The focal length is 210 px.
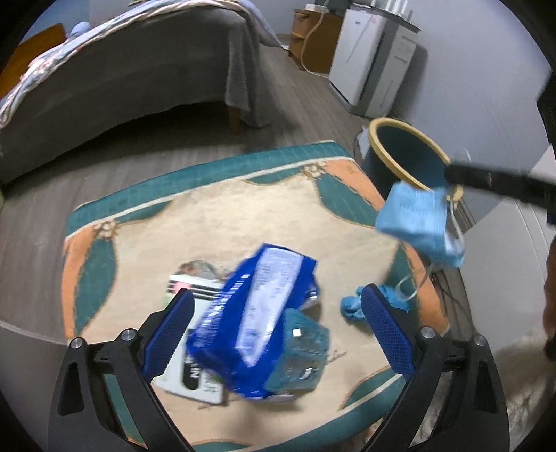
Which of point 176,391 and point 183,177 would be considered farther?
point 183,177

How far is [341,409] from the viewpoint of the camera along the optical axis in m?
0.17

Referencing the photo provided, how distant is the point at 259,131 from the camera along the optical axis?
2.534 ft

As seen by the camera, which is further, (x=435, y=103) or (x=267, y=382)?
(x=435, y=103)

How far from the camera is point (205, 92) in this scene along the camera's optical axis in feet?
1.70

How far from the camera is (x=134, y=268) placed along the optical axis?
237 mm

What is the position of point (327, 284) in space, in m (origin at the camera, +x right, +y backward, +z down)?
(0.061, -0.256, 0.068)

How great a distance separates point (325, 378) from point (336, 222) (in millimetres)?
212

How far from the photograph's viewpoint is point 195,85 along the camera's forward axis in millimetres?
487

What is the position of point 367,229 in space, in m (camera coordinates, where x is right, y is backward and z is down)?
(0.133, -0.303, 0.000)

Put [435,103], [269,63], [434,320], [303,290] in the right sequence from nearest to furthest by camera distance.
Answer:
1. [303,290]
2. [434,320]
3. [435,103]
4. [269,63]

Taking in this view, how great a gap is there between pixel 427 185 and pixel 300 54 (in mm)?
1282

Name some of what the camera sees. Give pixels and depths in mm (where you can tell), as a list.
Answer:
- light blue face mask (417,219)
- rug (243,216): 292 mm
- blue packet (257,313): 175 mm

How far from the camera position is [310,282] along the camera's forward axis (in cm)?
20.4

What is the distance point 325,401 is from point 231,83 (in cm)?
74.5

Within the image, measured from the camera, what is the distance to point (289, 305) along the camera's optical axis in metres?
0.18

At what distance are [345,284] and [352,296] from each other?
0.68 inches

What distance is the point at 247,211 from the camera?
0.29 m
